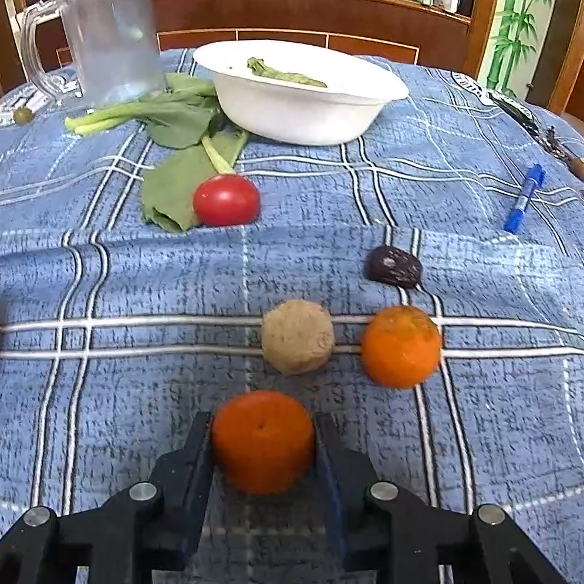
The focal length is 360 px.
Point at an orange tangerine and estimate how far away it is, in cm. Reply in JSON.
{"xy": [263, 441], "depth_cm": 10.1}
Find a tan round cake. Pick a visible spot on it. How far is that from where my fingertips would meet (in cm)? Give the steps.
Where the fingertips would meet: pixel (263, 421), depth ≈ 13.1 cm
Tan round cake: pixel (298, 336), depth ≈ 13.2 cm
Forward = object depth − fingertip depth = 13.2 − 13.1 = 0.1 cm
Right of the fingertips ≈ 1.3 cm
Down from the fingertips ≈ -3.1 cm
Total distance = √(forward² + right² + down²) = √(0.1² + 1.3² + (-3.1)²) = 3.4 cm
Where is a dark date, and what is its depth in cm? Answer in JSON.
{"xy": [395, 267], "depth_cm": 15.4}
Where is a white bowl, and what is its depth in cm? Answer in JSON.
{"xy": [301, 91], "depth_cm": 17.2}
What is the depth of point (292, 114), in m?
0.193
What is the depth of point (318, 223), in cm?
18.5
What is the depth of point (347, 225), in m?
0.167
